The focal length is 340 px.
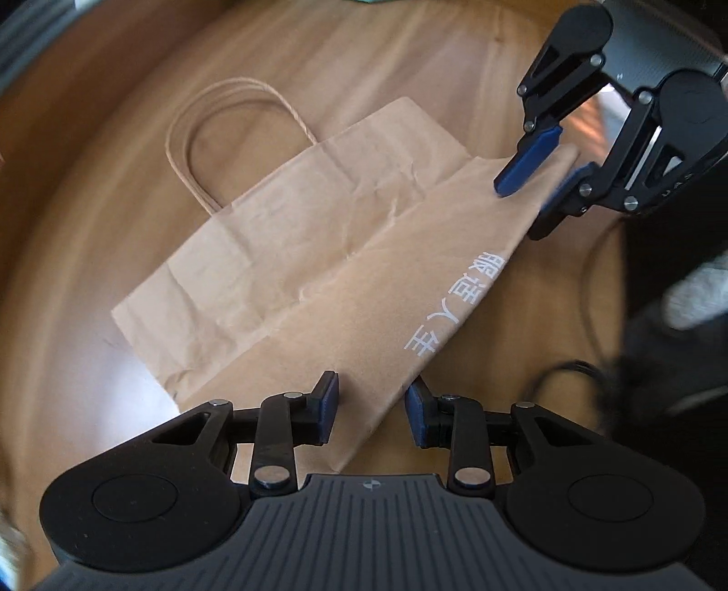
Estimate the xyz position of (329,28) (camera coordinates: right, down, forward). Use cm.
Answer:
(-5.1, -32.9, 31.3)

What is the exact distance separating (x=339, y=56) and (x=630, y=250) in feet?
1.17

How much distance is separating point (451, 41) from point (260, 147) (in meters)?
0.29

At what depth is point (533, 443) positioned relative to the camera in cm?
6.9

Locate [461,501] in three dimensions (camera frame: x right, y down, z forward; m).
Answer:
(0.017, 0.038, 0.052)

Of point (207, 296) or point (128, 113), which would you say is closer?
point (207, 296)

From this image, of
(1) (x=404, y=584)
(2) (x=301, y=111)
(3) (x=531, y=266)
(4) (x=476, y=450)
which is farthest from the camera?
(2) (x=301, y=111)

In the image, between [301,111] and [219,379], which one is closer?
[219,379]

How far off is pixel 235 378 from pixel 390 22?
0.44m

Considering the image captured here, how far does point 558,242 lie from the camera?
0.754 ft

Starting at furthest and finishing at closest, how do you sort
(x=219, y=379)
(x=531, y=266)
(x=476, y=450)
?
1. (x=531, y=266)
2. (x=219, y=379)
3. (x=476, y=450)

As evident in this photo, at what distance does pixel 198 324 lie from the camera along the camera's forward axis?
200mm

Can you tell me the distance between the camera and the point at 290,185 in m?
0.23

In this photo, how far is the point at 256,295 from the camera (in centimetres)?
20.9

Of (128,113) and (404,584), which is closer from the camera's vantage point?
(404,584)

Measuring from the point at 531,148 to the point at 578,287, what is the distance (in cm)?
11.6

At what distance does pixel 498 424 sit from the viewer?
3.45 inches

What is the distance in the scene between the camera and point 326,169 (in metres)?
0.24

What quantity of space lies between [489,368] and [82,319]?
0.975 ft

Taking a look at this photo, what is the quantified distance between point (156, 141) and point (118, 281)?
0.462 ft

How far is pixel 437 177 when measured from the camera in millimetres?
250

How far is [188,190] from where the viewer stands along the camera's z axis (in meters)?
0.23

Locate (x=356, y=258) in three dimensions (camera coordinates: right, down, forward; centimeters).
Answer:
(-1.0, -2.5, 22.1)
